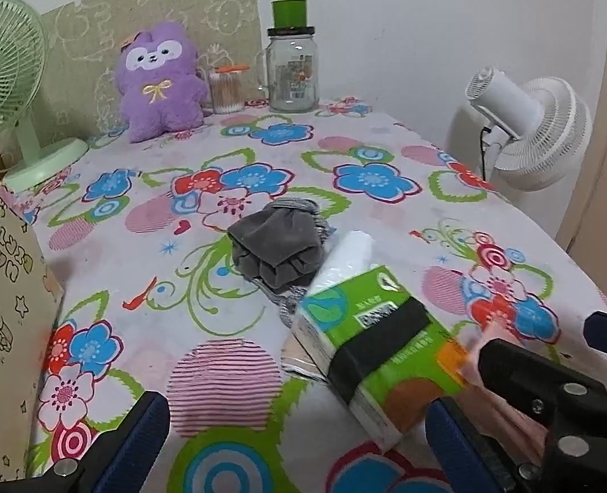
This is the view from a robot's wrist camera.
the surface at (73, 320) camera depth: 19 cm.
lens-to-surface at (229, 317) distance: 19 cm.
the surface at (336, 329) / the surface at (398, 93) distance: 69 cm.
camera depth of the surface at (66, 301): 20 cm.
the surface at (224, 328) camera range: 18 cm.
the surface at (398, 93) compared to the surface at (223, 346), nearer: The surface at (223, 346).
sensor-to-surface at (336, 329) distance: 14 cm.
